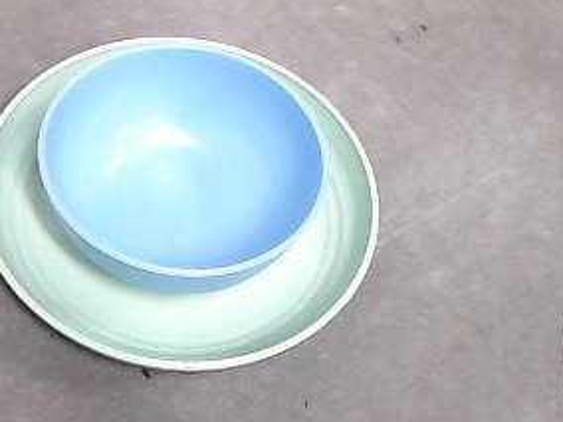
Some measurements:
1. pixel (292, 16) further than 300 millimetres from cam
Yes
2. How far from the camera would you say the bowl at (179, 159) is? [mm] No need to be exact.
477 millimetres
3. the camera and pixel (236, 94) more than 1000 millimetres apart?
No
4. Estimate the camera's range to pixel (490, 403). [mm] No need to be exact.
444 millimetres
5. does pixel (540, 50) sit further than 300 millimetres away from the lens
Yes
